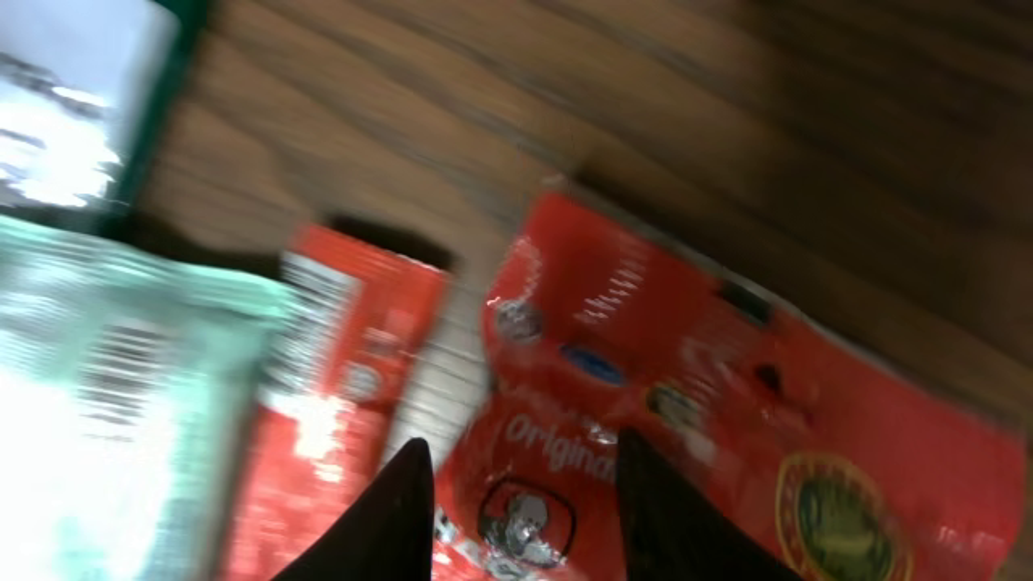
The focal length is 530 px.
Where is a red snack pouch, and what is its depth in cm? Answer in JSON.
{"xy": [372, 291], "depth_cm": 11.1}
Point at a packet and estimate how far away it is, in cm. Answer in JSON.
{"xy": [138, 331], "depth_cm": 10.7}
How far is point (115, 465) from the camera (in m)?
0.105
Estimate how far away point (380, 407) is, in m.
0.112
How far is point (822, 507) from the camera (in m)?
0.098
